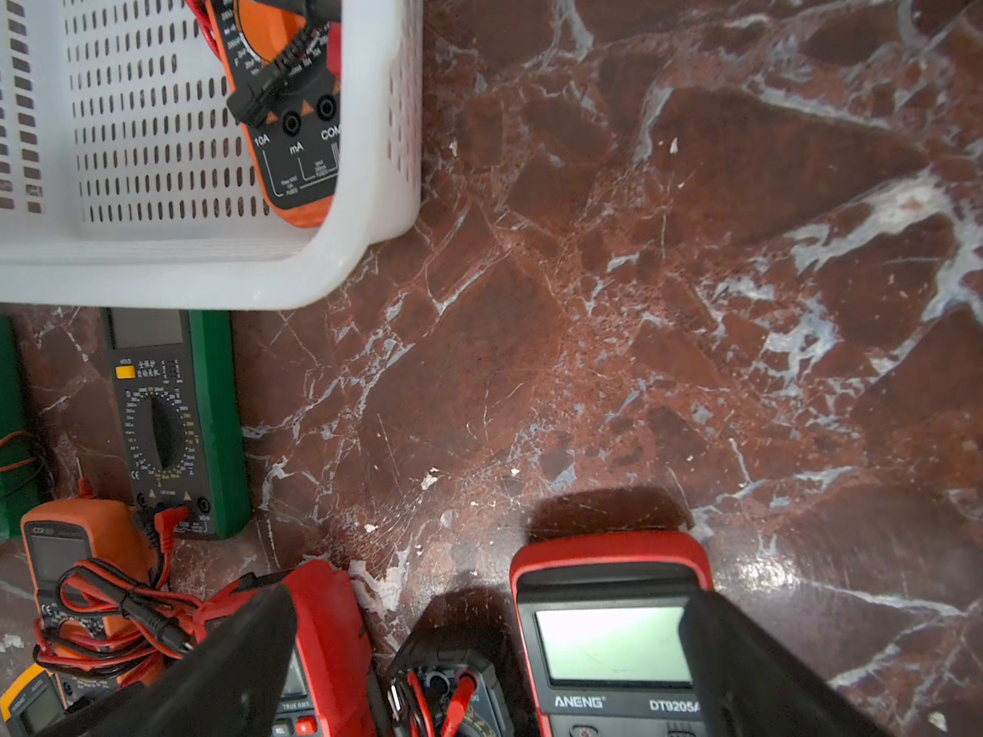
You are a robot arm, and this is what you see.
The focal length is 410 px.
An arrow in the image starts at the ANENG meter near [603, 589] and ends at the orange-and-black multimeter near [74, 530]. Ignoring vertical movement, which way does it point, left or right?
Left.
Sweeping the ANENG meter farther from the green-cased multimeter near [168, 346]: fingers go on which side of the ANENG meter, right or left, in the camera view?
Left.
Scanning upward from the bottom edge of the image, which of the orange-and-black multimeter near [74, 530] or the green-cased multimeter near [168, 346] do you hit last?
The green-cased multimeter.
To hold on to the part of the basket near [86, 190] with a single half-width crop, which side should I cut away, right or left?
Right.
